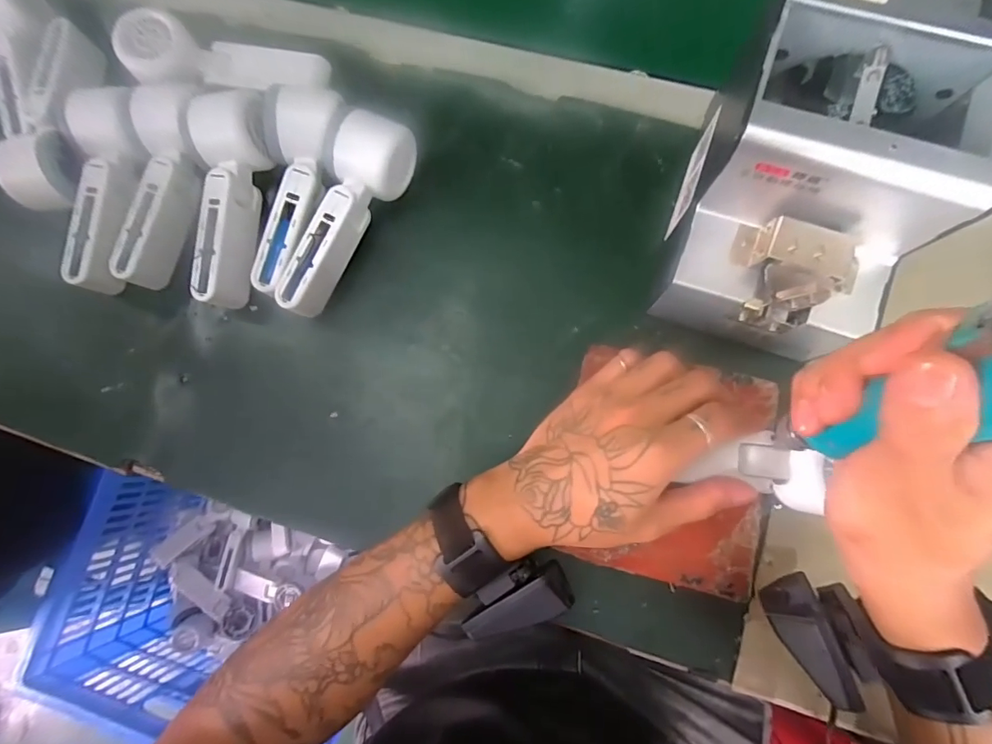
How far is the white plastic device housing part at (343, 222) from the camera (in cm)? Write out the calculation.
Edges: (387, 117), (310, 317)
True size ~ 17.1 cm
Apparent size = sqrt((387 - 310)**2 + (317 - 117)**2) = 214 px
Focal length ~ 470 px
Depth = focal length * true size / apparent size = 470 * 17.1 / 214 = 37.6 cm
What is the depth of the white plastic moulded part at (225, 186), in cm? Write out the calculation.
Edges: (229, 89), (234, 310)
True size ~ 17.4 cm
Apparent size = sqrt((234 - 229)**2 + (310 - 89)**2) = 221 px
Depth = focal length * true size / apparent size = 470 * 17.4 / 221 = 37.0 cm
